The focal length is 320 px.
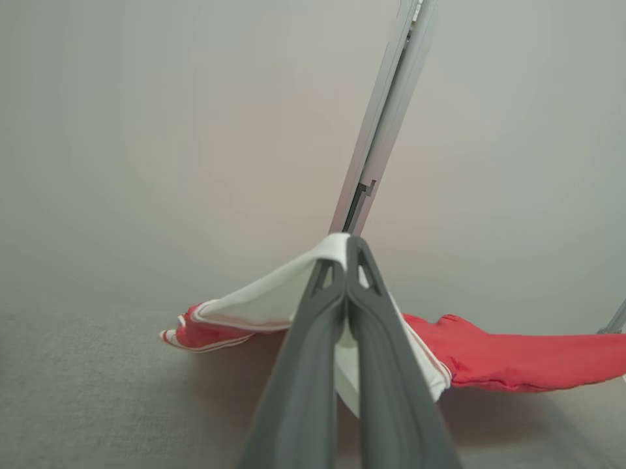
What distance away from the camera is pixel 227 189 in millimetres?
583

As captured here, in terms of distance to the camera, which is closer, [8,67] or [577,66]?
[8,67]

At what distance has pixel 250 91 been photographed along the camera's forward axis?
0.522 meters

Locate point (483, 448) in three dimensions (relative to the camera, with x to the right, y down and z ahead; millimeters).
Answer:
(152, 193, 270)

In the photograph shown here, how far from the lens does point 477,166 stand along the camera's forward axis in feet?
2.125

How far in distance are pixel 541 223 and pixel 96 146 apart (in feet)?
3.083

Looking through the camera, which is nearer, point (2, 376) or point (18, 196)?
point (2, 376)

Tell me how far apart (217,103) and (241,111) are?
0.038m

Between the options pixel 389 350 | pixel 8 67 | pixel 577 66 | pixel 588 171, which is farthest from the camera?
pixel 588 171

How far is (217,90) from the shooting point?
20.26 inches

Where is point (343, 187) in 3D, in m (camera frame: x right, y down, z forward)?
(0.060, -0.091, 0.618)

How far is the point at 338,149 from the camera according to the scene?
22.94 inches

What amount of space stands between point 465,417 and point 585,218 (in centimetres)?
77.0

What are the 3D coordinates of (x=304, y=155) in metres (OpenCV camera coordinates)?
(-0.014, -0.143, 0.578)

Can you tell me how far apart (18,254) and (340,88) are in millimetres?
606

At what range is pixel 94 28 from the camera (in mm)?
460

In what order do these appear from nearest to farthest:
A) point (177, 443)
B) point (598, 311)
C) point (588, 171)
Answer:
point (177, 443), point (588, 171), point (598, 311)

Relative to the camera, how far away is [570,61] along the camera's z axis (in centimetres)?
57.6

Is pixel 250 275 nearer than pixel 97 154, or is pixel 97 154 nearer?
pixel 97 154

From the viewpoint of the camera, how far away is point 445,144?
0.617m

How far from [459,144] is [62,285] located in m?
0.788

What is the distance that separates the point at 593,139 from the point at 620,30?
0.764ft

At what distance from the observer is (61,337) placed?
0.304 m
